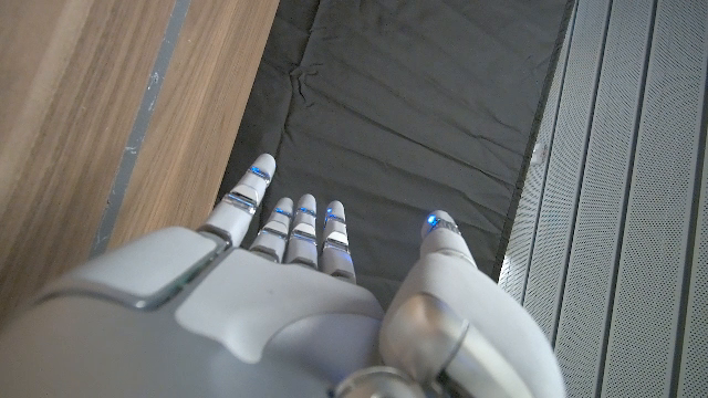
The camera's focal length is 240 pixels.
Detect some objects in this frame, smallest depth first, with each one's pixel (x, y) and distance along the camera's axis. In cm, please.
brown wooden panel: [180, 165]; 30.1 cm
dark grey fabric sheet: [397, 113]; 69.1 cm
grey perforated metal panel: [580, 342]; 111.1 cm
grey perforated metal panel: [555, 222]; 135.1 cm
grey perforated metal panel: [513, 273]; 149.9 cm

